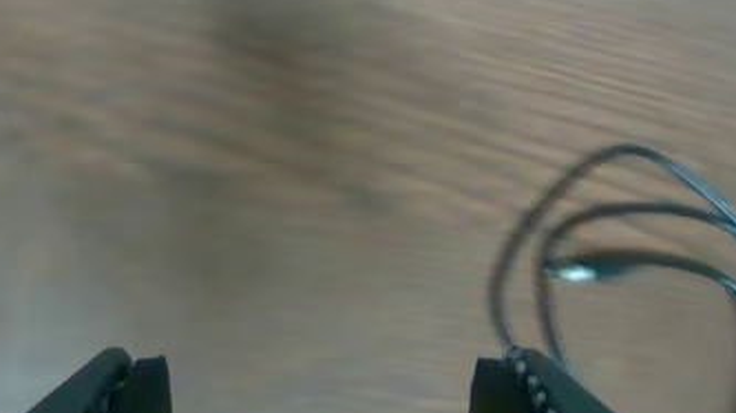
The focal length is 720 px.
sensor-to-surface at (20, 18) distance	0.30 metres
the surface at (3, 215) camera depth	0.28 metres
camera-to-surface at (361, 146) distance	0.33 metres
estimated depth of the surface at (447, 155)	0.34 metres
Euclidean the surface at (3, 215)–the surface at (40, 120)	0.04 metres
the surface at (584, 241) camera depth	0.35 metres
